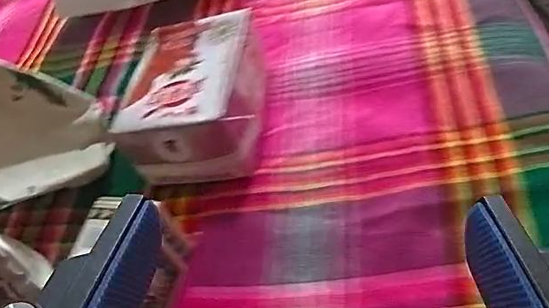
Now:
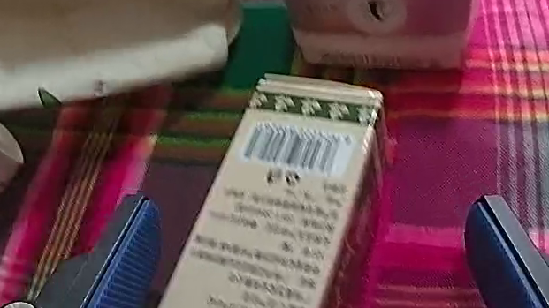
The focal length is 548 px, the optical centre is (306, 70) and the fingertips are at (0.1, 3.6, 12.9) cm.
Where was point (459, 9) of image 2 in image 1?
[228, 137]
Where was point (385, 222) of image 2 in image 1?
[187, 286]
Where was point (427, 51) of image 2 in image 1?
[219, 168]
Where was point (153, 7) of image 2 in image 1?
[50, 146]
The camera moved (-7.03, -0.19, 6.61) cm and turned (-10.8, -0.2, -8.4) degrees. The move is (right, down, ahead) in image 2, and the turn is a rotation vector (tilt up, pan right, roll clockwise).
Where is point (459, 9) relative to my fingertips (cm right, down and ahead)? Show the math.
In image 1: (228, 137)
Lens distortion: small
With the camera's turn undone = (228, 137) rotated by (10.8, 0.2, 8.4) degrees = (229, 22)
Disparity in x = 229 − 459 = -230 px
Pixels from centre = 229 − 306 = -77 px
Depth = (focal length × move right − pixels from centre × move ahead) / disparity = (548 × (-7.03) − (-77) × 6.61) / (-230) = (-3852.44 − (-508.97)) / (-230) = -3343.47 / (-230) = 14.5 cm
Right of the camera ≈ 4.2 cm
Down from the camera ≈ -1.7 cm
From the fingertips = (right, down, depth) − fingertips = (4.2, -1.7, 14.5) − (0.1, 3.6, 12.9) = (4.1, -5.3, 1.6) cm
Would closing now pinch that exact spot? no
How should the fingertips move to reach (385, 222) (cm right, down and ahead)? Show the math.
In image 1: (187, 286)
Lens distortion: too large to triangulate
Estimated depth ≈ 13.1 cm
Right of the camera ≈ 2.0 cm
Down from the camera ≈ 3.8 cm
From the fingertips = (right, down, depth) − fingertips = (2.0, 3.8, 13.1) − (0.1, 3.6, 12.9) = (1.9, 0.2, 0.2) cm
Would closing now pinch that exact spot? yes
